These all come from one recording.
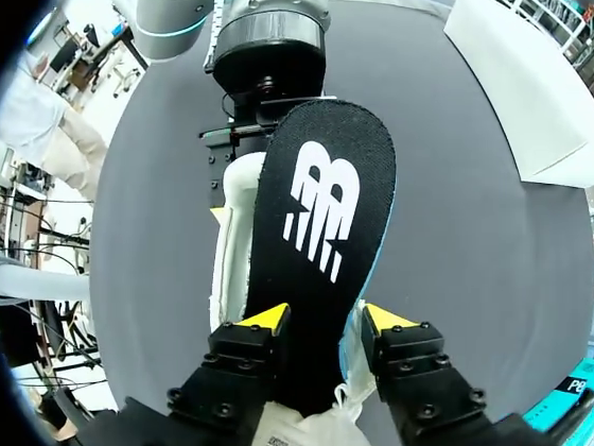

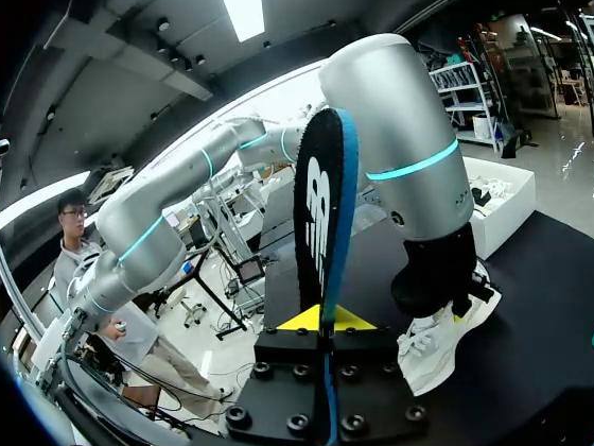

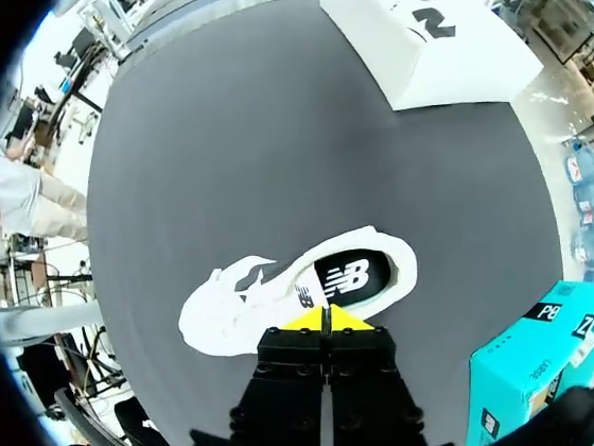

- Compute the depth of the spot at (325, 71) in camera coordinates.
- 30.6 cm.
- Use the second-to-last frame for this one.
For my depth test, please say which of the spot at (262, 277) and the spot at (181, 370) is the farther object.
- The spot at (262, 277).
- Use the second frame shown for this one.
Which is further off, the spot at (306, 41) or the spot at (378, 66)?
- The spot at (306, 41).
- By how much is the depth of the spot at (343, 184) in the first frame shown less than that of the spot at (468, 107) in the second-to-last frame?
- 231.1 cm.
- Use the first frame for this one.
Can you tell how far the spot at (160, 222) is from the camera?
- 23.8 cm.
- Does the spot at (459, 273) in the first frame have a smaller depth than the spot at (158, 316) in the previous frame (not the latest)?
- Yes.
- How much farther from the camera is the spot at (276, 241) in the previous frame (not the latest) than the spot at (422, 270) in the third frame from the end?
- 111.3 cm.
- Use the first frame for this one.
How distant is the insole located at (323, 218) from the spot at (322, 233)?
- 0.7 cm.
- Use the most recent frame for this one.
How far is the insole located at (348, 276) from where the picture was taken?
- 22.6 cm.
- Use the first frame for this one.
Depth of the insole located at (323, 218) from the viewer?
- 9.5 cm.
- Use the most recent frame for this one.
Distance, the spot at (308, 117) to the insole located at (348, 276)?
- 22.4 cm.
